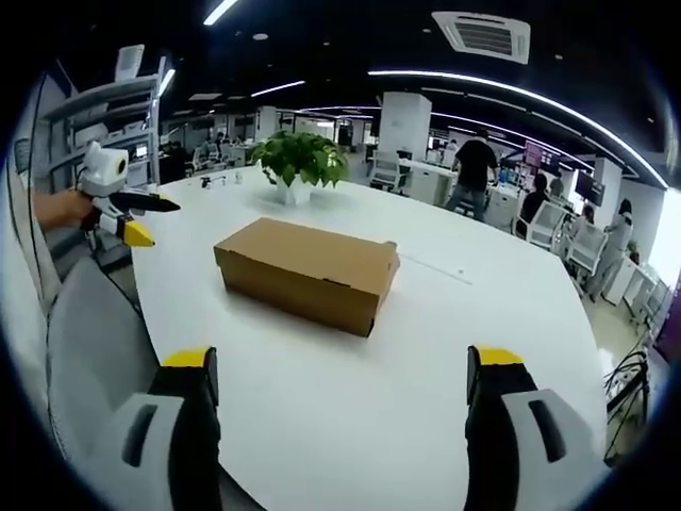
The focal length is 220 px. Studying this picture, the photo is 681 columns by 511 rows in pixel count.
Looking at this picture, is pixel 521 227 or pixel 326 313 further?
pixel 521 227

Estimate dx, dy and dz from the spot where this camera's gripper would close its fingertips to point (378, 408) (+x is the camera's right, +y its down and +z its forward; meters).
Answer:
(0.034, 0.138, 0.097)

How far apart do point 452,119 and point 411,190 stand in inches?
164.59

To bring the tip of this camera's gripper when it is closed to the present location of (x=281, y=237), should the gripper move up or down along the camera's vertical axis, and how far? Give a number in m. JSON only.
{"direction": "up", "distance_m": 0.080}

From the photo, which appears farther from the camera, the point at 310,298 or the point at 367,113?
the point at 367,113

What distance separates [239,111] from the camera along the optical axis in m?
5.500

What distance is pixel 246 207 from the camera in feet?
2.705

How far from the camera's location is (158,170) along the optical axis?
151.8 cm

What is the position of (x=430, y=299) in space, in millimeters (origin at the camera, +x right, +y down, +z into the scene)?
(179, 97, 419)

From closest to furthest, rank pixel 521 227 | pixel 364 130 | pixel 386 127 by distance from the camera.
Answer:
pixel 521 227, pixel 386 127, pixel 364 130

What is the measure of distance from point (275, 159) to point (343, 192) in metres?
0.439

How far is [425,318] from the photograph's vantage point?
372mm

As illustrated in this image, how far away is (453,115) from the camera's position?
4900mm

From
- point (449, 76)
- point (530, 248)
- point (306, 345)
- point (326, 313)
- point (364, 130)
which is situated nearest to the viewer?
point (306, 345)

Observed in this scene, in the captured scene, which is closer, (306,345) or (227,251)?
(306,345)

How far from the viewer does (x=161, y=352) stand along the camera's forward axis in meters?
0.236

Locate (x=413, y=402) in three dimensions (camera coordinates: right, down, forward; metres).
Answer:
(0.092, 0.194, 0.229)

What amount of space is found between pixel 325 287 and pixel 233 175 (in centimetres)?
148.9

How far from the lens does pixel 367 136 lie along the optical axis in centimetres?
568.4

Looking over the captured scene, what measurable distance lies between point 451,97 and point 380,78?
6.162ft

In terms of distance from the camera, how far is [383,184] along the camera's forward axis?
3.439 m

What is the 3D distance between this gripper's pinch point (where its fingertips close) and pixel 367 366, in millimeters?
189

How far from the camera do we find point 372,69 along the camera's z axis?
3.402 m

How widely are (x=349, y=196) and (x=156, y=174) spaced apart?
1.949 meters

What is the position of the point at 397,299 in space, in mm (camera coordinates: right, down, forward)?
(108, 93, 416)

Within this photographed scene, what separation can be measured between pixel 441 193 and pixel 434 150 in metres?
2.679

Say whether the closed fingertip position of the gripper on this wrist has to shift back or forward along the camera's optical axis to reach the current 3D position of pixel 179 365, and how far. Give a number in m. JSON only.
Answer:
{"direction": "back", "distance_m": 0.054}
